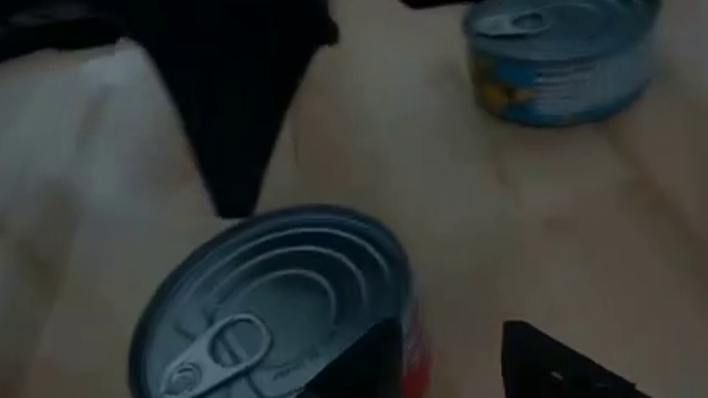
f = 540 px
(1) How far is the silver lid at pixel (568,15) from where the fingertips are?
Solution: roughly 7.4 in
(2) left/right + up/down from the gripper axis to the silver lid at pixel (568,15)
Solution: right: 2.3 in; up: 2.9 in
